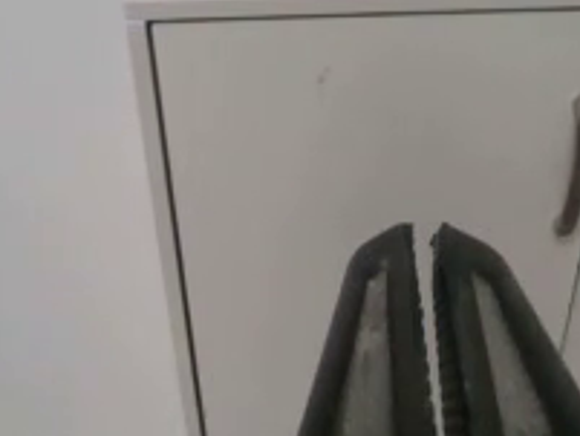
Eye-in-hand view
Question: How far does the camera sit from the cabinet seen at (266, 223)?
Answer: 48.5 centimetres.

Question: Distance of the surface at (56, 186) from the lens?
Answer: 77.4 centimetres.

Question: Distance from the surface at (171, 226) to the cabinet seen at (266, 223)?
Answer: 4.8 centimetres.

Question: What is the distance between the camera and the surface at (388, 85)?
Answer: 44.4 centimetres.

Question: Find the distance between the surface at (569, 203) and the camera.
Answer: 48.6 centimetres.

Question: depth of the surface at (290, 7)
Answer: 41.7 centimetres.

